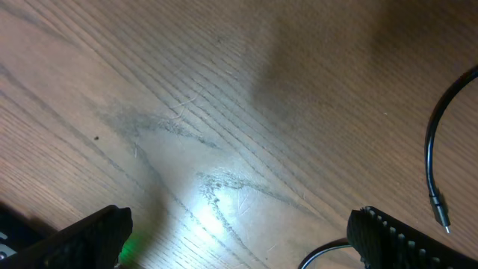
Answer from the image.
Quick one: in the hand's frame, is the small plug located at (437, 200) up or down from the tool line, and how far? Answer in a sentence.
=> The gripper should go 5.7 centimetres down.
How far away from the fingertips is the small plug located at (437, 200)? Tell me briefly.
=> 18.2 centimetres.
